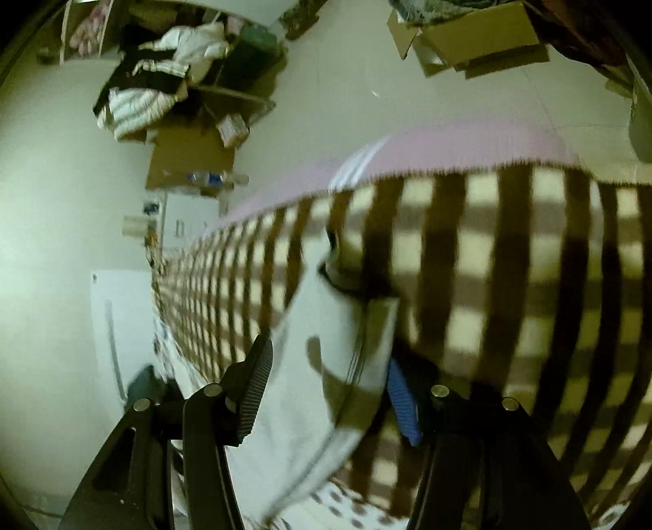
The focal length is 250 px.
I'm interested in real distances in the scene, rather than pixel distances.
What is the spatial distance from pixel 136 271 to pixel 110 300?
270 millimetres

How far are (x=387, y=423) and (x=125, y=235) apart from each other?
1834mm

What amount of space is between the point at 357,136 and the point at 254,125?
869 millimetres

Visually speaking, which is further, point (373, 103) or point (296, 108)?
point (296, 108)

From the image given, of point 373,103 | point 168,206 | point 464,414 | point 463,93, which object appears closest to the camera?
point 464,414

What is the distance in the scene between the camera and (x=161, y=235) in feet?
3.91

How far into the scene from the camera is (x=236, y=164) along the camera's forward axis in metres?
1.32

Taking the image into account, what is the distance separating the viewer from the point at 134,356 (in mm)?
1217

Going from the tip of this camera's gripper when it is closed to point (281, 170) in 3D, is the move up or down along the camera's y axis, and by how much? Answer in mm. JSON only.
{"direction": "up", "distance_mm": 463}

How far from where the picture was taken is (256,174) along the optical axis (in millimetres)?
1109

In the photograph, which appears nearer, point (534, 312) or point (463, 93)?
point (534, 312)

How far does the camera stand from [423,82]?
1.454 feet

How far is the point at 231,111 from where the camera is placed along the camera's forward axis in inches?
51.96

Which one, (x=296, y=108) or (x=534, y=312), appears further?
(x=296, y=108)

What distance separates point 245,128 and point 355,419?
1.61 metres

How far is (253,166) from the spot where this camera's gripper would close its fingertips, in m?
1.22

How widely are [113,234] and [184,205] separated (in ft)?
2.00

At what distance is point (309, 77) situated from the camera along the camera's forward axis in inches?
32.19

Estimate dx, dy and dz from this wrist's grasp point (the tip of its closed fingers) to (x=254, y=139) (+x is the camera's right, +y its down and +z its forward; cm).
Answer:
(-36.8, -76.7, 103.0)

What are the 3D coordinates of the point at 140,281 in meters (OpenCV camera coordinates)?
(-1.177, 0.025, 1.306)

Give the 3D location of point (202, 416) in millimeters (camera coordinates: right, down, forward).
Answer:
(-36, 41, 60)

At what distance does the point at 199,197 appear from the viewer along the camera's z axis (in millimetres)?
1373

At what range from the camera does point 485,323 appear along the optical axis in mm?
75

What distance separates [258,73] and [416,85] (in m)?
1.37

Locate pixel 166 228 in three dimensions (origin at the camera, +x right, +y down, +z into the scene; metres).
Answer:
(-0.896, -0.275, 1.216)

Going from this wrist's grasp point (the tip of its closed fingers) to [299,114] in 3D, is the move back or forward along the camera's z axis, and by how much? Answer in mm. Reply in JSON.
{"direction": "forward", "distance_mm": 721}

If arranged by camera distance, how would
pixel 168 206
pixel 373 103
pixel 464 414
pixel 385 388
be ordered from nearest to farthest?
pixel 464 414
pixel 385 388
pixel 373 103
pixel 168 206
